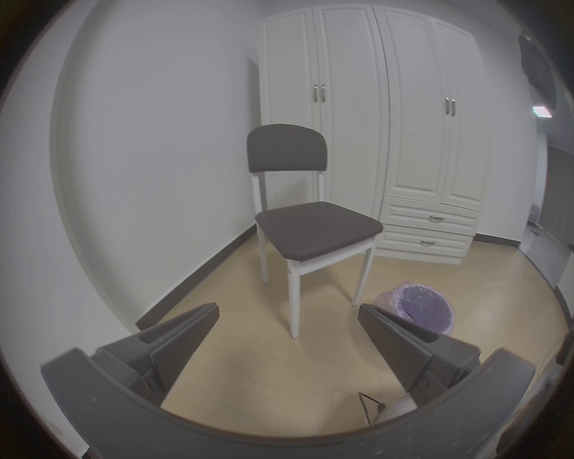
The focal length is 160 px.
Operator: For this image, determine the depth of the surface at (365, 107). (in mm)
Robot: 666 millimeters.
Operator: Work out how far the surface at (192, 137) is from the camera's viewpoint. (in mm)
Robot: I'd say 687 millimeters.
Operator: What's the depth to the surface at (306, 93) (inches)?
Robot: Looks like 29 inches.
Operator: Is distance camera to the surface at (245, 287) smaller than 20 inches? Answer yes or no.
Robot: no
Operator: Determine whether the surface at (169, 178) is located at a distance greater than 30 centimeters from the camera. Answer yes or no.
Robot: yes
